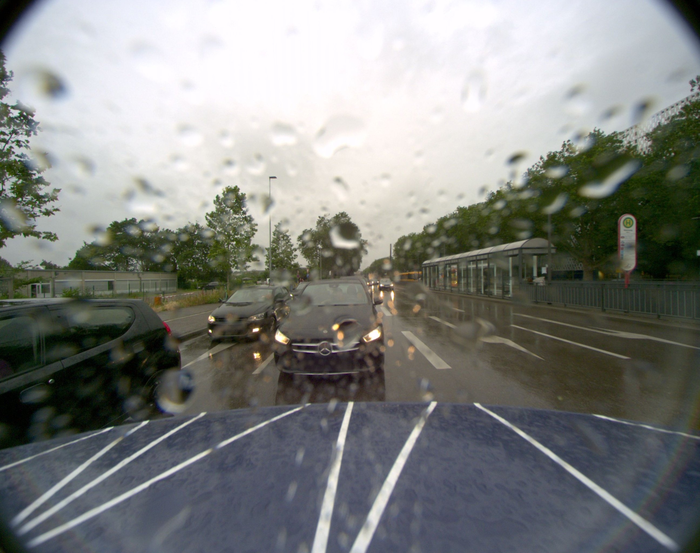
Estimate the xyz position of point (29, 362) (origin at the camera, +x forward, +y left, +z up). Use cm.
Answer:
(178, 234, -60)

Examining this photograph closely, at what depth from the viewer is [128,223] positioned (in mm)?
55647

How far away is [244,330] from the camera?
19.6ft

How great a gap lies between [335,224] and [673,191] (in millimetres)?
52272

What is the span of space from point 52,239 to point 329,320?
410 inches

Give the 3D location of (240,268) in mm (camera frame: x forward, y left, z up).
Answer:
(18992, 8584, 832)

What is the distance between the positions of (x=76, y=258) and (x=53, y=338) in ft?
286

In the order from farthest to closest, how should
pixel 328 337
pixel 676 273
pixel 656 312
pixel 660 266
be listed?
pixel 660 266 > pixel 676 273 > pixel 656 312 > pixel 328 337

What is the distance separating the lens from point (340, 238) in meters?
60.1

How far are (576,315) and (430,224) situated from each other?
6331 cm

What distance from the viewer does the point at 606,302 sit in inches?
318

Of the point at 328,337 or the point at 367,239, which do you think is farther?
the point at 367,239

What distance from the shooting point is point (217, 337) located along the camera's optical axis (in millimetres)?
5896

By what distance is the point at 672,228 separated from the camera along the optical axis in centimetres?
2641

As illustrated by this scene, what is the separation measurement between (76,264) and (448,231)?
87.3 metres

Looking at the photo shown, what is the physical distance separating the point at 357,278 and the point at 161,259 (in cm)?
6113

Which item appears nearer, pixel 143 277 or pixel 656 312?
pixel 656 312

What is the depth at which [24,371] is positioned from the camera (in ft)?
5.92

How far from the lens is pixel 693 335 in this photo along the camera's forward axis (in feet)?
18.2

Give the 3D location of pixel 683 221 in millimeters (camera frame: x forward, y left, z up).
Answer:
(26760, -36206, 6340)

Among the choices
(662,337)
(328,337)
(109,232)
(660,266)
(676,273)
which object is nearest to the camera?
(328,337)

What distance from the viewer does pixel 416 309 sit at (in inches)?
478

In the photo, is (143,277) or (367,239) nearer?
(143,277)
